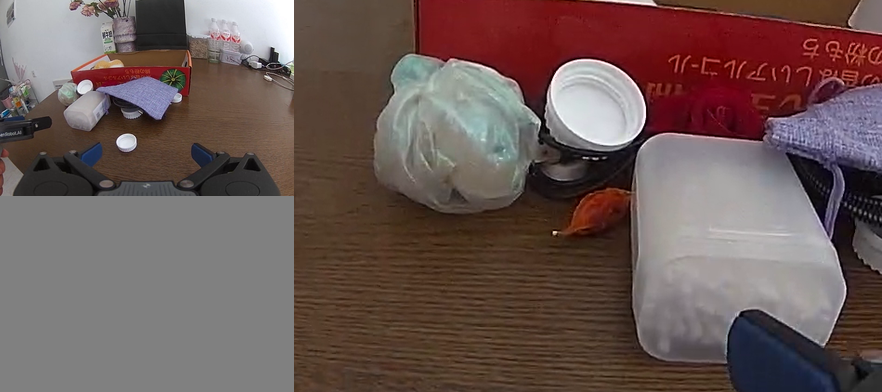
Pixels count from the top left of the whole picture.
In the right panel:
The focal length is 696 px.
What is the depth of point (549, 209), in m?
0.29
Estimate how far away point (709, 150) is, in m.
0.25
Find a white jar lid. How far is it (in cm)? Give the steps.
Pixel: (595, 105)
Opposite edges: (545, 101), (647, 115)
Size in the image = √((647 − 545)² + (115 − 101)²) = 103 px
True size ≈ 4.3 cm
Distance from the camera = focal length × true size ÷ size in the image = 696 × 4.3 ÷ 103 = 29.1 cm
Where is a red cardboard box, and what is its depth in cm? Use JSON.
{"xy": [720, 64], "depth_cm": 31.1}
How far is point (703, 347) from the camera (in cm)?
20.7
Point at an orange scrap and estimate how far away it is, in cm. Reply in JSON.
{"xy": [599, 214], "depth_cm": 27.1}
